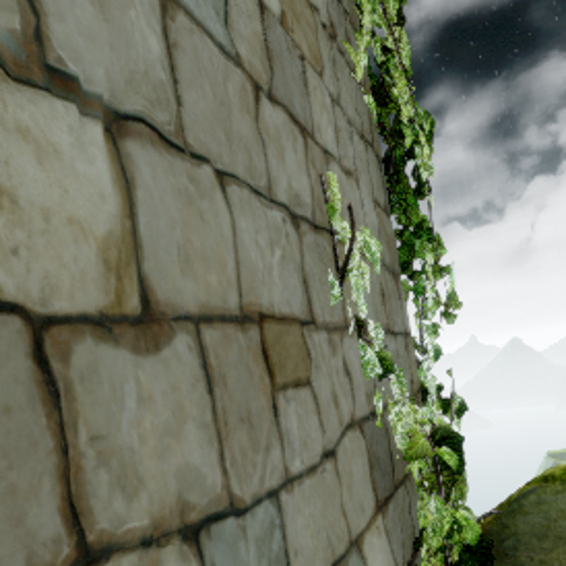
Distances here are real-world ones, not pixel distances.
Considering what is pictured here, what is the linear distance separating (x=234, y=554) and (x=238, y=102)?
1187 mm

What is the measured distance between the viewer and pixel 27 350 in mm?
856

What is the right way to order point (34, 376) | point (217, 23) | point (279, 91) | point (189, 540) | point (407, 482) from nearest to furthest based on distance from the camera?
point (34, 376)
point (189, 540)
point (217, 23)
point (279, 91)
point (407, 482)

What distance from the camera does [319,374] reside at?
2.07 meters

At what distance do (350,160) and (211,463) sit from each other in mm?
2257

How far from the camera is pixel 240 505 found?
1316 millimetres

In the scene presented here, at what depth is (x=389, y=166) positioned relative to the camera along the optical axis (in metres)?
4.41

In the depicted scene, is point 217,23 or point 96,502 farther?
point 217,23

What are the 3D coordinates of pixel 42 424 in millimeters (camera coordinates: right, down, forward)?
(-315, 187, 832)

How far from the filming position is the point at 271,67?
7.40 ft

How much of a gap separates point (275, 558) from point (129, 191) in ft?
2.81

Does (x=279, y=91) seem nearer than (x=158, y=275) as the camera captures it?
No

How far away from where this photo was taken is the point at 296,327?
1.94 m

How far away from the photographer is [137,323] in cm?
113

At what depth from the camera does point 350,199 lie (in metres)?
3.09

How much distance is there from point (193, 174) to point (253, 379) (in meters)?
0.47

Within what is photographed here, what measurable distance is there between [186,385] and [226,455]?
0.64 feet

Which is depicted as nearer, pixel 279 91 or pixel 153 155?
pixel 153 155

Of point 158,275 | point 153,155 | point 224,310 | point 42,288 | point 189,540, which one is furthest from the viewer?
point 224,310

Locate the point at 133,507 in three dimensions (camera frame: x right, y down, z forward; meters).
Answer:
(-0.23, 0.35, 0.96)

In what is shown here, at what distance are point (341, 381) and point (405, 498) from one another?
1.03 meters

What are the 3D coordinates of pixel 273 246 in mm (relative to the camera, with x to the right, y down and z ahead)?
(-30, -84, 1903)

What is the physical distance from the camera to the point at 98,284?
1041mm
